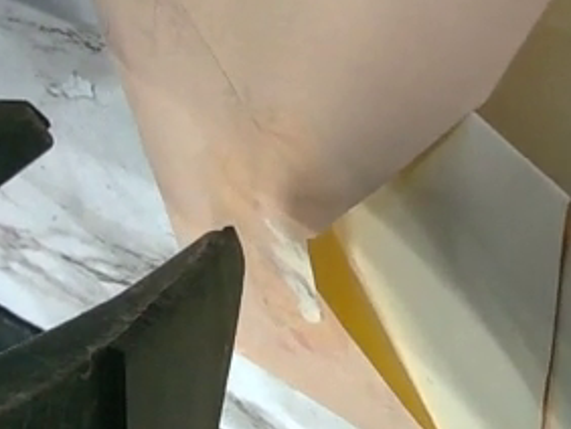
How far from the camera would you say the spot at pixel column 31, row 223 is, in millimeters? Close to 279 millimeters.
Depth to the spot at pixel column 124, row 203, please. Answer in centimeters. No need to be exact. About 23 centimeters.
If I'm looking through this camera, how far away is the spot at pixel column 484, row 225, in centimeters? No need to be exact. 12 centimeters from the camera.
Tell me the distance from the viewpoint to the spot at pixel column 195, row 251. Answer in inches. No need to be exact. The depth is 5 inches.
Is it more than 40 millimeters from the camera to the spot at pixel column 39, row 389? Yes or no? Yes
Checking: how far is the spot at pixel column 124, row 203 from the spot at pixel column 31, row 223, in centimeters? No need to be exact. My estimate is 6 centimeters.
